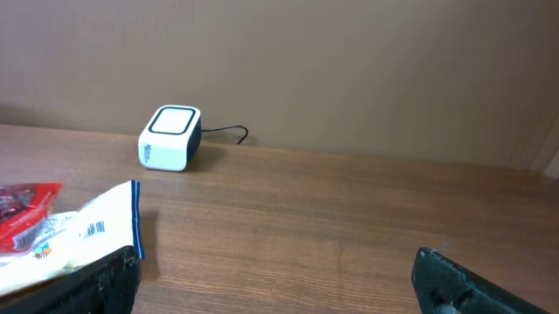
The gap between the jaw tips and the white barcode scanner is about 44.4 cm.
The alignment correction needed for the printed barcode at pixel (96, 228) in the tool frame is 19.5 cm left and 12.5 cm down.
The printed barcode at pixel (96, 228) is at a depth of 30.2 cm.
